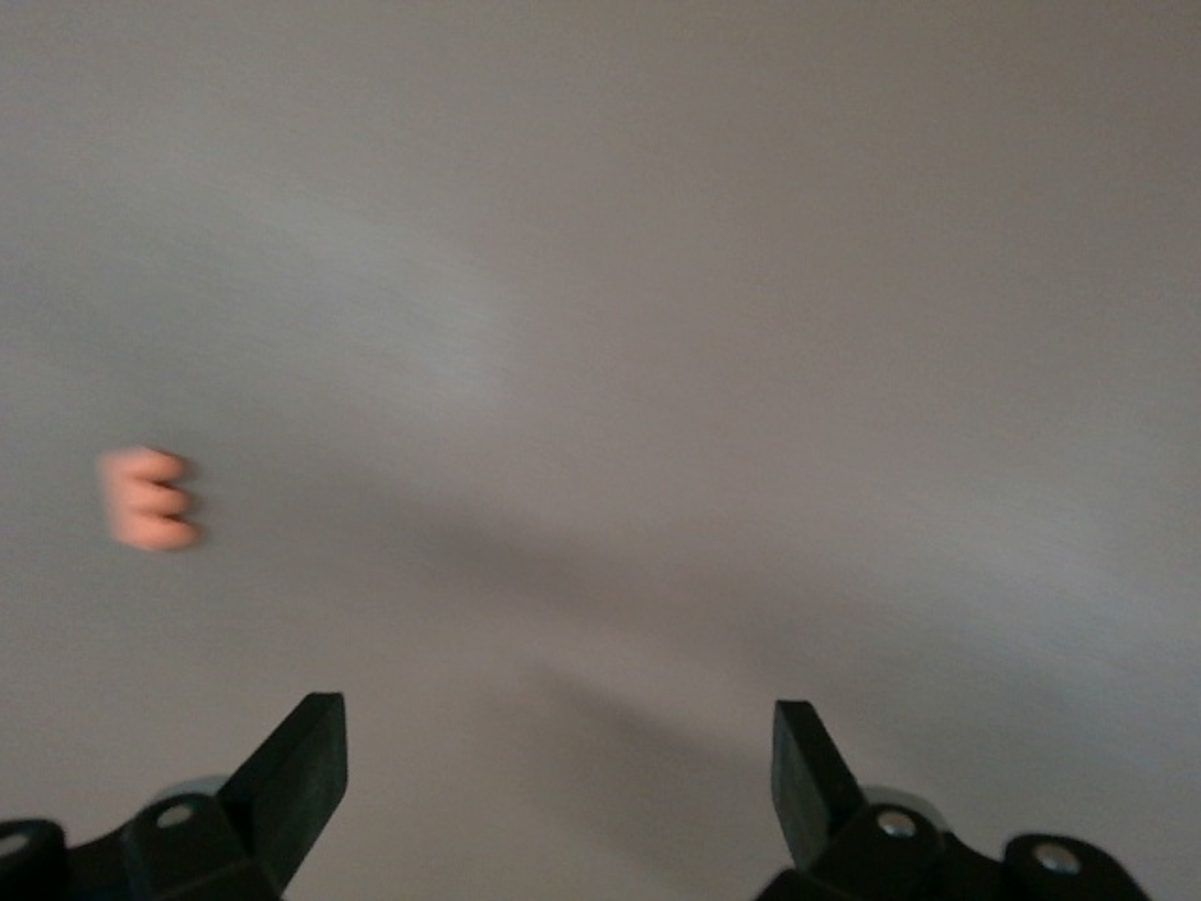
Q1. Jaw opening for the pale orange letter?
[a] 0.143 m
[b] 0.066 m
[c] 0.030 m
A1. [c] 0.030 m

